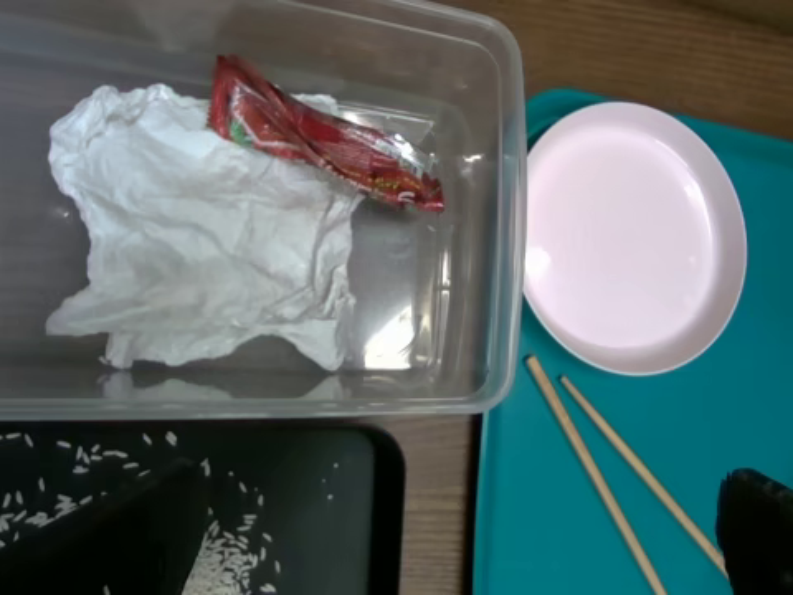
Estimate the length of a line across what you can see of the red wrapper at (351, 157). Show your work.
Actual size ≈ 13.2 cm
Endpoints: (213, 88), (443, 203)
Size in pixels = √((443 - 213)² + (203 - 88)²) = 257 px
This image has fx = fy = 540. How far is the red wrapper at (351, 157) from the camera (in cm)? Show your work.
Depth = focal length · actual size / size in pixels = 540 · 13.2 / 257 = 27.7 cm
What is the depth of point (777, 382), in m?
0.418
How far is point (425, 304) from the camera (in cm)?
33.9
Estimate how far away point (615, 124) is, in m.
0.379
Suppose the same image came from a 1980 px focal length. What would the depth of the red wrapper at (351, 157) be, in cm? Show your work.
Depth = focal length · actual size / size in pixels = 1980 · 13.2 / 257 = 101.7 cm
